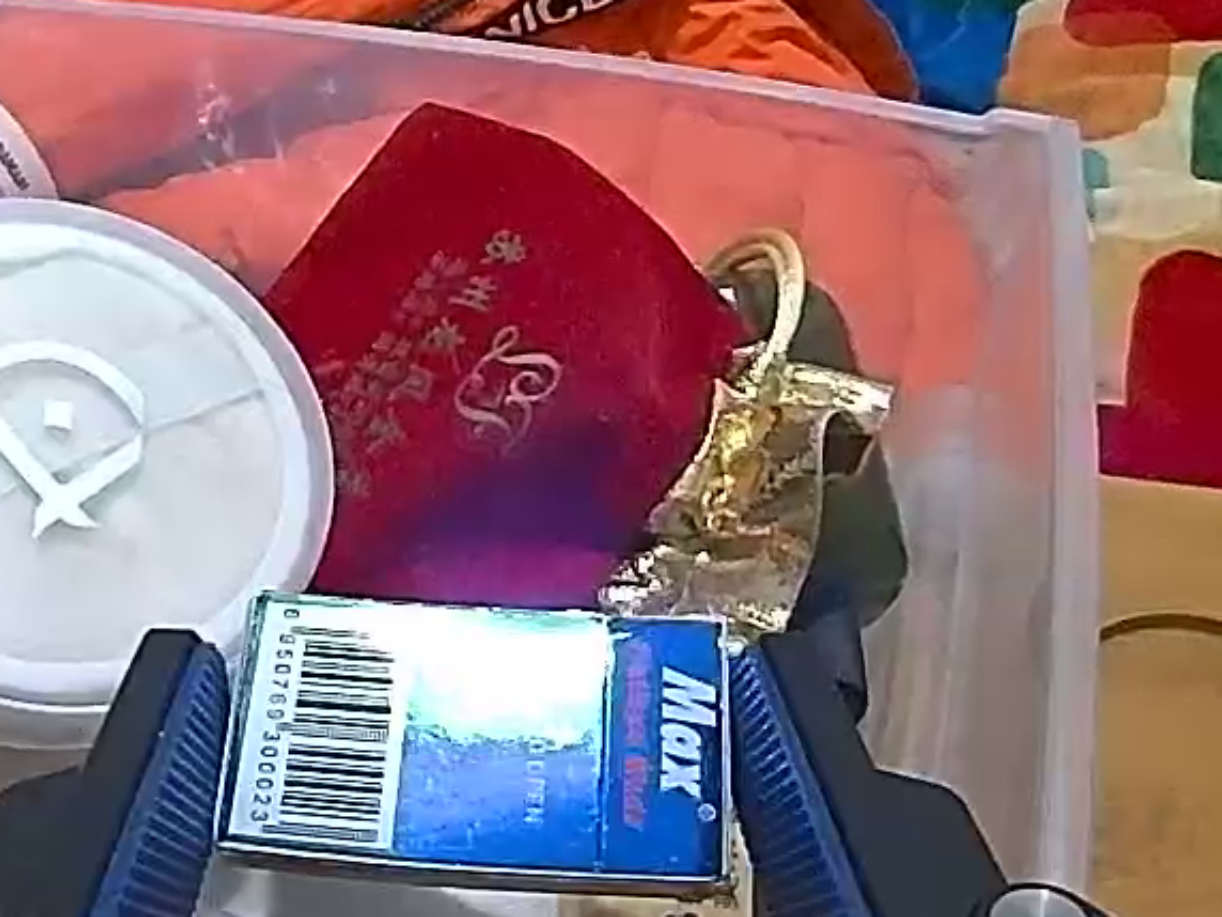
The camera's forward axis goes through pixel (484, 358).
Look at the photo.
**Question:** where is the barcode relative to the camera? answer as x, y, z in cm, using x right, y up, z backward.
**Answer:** -1.2, -3.4, -11.6

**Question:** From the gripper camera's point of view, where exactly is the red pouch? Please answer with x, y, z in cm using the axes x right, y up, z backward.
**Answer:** 0.7, -0.2, -17.2

